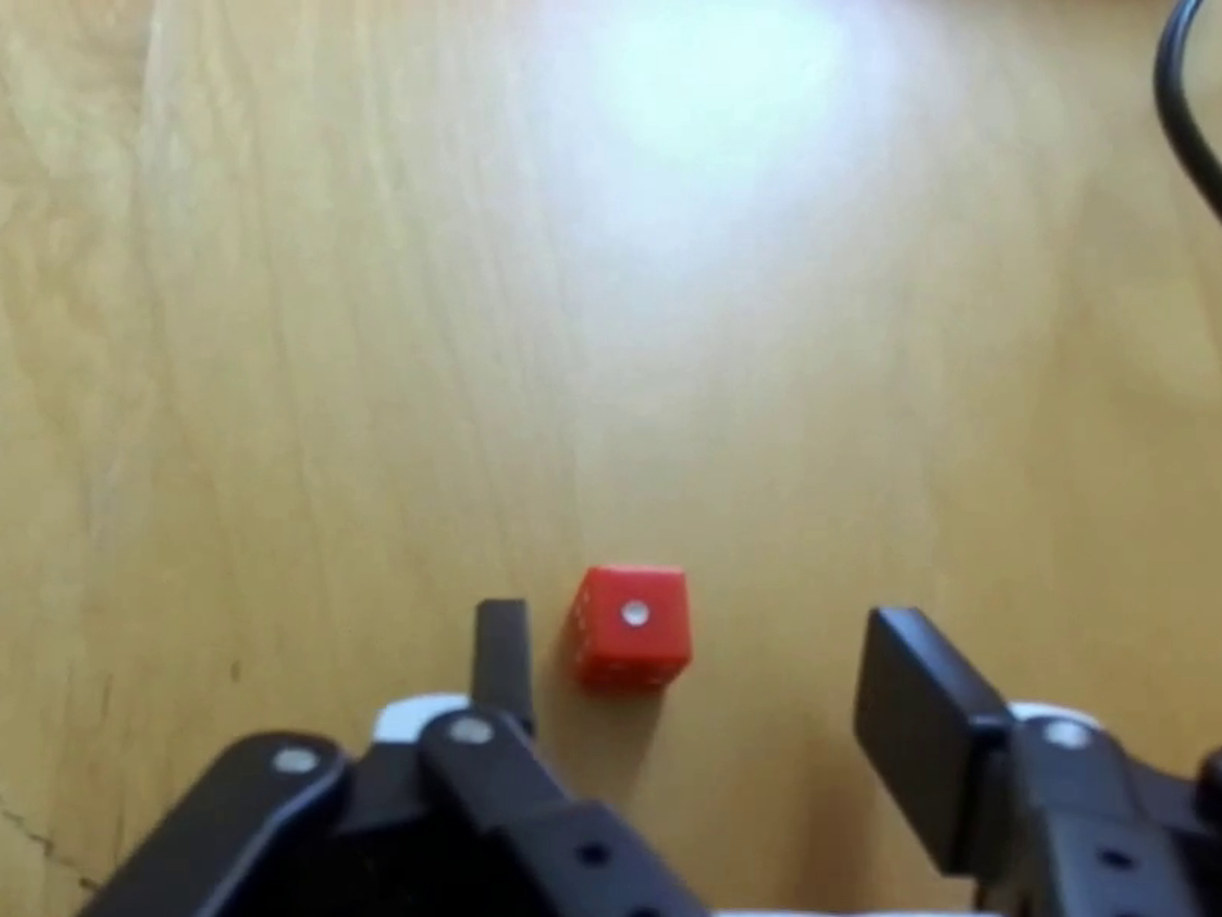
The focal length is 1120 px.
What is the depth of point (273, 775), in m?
0.11
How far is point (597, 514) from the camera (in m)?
0.19
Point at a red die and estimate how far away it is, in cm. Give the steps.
Position in the image: (630, 608)
Opposite edges: (571, 627), (689, 627)
Span in the image = 689 - 571 = 118 px
Real span: about 1.7 cm
Depth = focal length * real span / span in the image = 1120 * 1.7 / 118 = 16.1 cm
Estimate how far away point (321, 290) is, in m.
0.20
